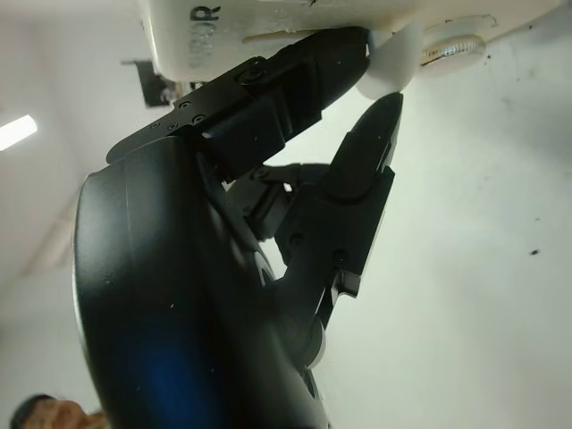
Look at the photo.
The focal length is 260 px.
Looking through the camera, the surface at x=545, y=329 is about 0.136 m away.
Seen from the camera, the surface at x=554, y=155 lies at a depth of 0.120 m.
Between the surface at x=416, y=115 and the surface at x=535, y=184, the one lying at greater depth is the surface at x=416, y=115.
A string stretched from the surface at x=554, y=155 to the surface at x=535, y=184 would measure 0.016 m.
